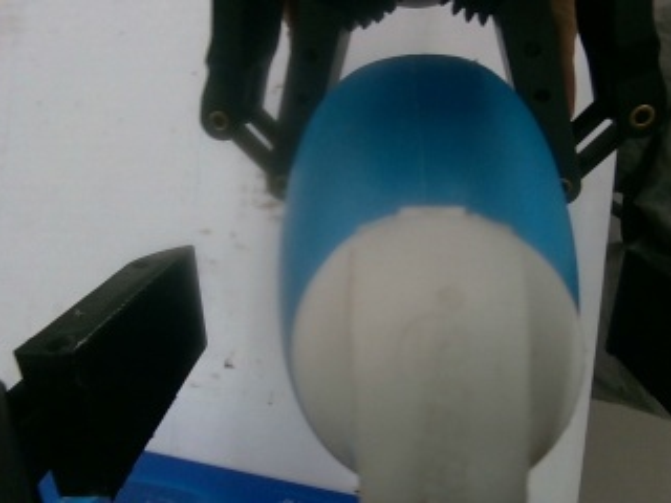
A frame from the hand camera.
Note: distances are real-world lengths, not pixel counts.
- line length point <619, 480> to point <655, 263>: 104 cm
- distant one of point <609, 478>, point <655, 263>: point <609, 478>
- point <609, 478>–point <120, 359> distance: 108 cm
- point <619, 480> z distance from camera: 87 cm
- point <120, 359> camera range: 8 cm
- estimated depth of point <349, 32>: 9 cm
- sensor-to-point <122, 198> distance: 37 cm
